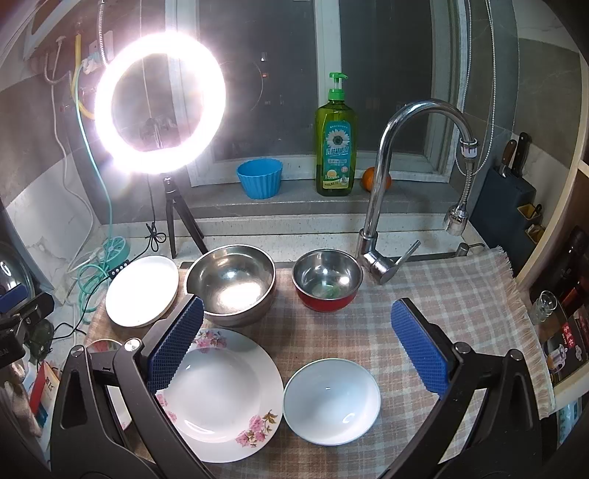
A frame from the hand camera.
- Would pulling the checked cloth at x=424, y=290 to the left bring it closer to the centre of the photo?
1) no
2) yes
- 2
- If the image were rotated by four quarter turns, would the checked cloth at x=424, y=290 sit on the left or right?
1) right
2) left
- 1
- Pushing it toward the image centre, which direction does the plain plate at x=141, y=290 go: right or left?
1) right
2) left
- 1
